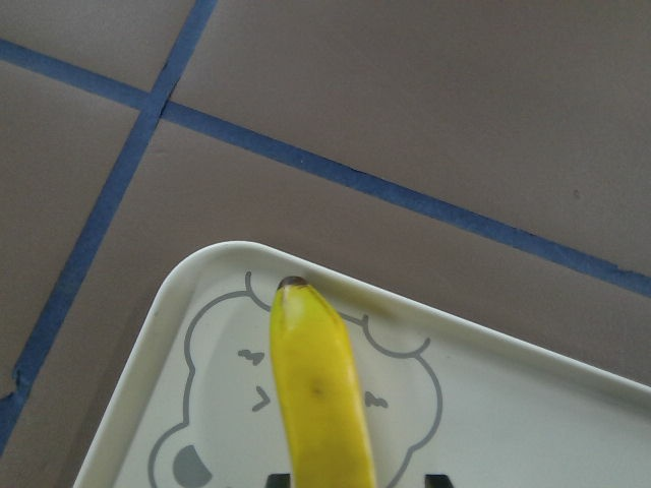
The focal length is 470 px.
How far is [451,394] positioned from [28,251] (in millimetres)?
192

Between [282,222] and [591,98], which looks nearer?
[282,222]

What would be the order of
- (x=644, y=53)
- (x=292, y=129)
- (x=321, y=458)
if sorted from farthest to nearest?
(x=644, y=53)
(x=292, y=129)
(x=321, y=458)

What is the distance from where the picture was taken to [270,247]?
213 millimetres

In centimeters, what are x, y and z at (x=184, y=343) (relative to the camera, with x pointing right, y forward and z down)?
(-5.9, 19.9, 4.1)

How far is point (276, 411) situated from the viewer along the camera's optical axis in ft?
0.644

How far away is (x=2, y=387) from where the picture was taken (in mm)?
191

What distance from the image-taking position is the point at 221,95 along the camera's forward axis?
22.6cm

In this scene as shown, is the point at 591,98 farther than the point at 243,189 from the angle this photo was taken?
Yes

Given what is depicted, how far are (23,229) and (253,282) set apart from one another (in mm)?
102

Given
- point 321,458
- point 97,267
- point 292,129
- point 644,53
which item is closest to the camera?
point 321,458

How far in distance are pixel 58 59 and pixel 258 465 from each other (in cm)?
20.6

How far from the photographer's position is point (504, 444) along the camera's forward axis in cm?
20.1

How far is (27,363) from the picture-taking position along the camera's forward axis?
0.194 m

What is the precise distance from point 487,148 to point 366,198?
0.066 meters

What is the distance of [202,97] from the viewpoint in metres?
0.225

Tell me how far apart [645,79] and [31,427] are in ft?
1.095

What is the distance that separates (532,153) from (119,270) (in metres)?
0.202

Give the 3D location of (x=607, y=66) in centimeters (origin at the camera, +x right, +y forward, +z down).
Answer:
(14.8, 24.8, -9.5)

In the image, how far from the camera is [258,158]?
0.725 feet

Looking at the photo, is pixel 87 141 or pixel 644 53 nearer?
pixel 87 141

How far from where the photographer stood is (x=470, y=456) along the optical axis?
19.9 centimetres

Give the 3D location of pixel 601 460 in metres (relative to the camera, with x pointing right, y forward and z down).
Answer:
(0.119, 0.203, 0.092)
